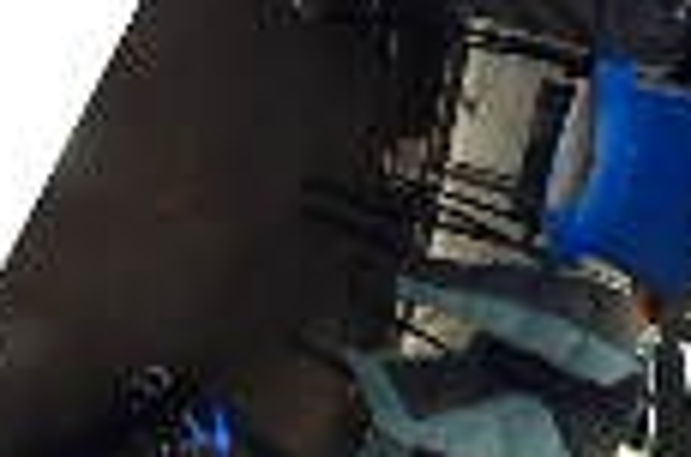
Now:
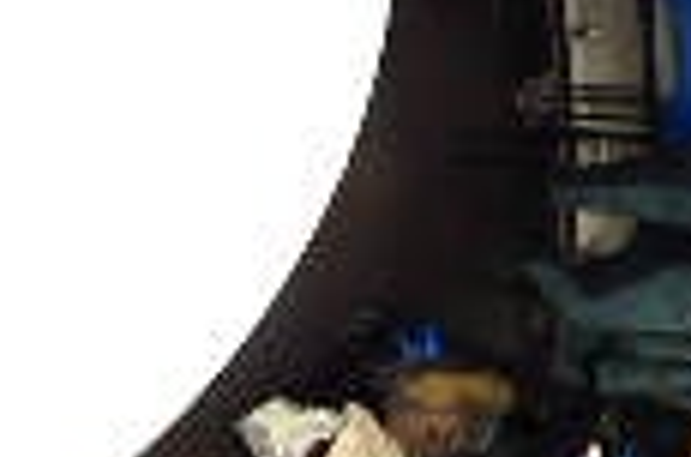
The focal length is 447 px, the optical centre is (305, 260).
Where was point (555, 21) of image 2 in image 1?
[448, 85]
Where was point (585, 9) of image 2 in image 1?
[483, 81]
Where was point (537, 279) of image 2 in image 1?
[363, 379]
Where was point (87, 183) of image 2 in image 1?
out of view
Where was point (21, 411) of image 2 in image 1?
out of view
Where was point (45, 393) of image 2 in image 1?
out of view
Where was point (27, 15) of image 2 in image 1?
out of view
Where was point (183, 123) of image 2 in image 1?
out of view
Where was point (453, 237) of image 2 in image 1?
[279, 295]
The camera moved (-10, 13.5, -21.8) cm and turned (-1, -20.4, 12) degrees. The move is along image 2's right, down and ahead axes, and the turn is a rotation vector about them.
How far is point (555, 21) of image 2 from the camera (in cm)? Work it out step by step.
Match in image 1: (448, 85)
Lens distortion: too large to triangulate
Depth by eye: about 173.6 cm
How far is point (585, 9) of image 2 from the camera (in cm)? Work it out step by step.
Match in image 1: (483, 81)
Lens distortion: too large to triangulate
Depth by eye: about 181.8 cm
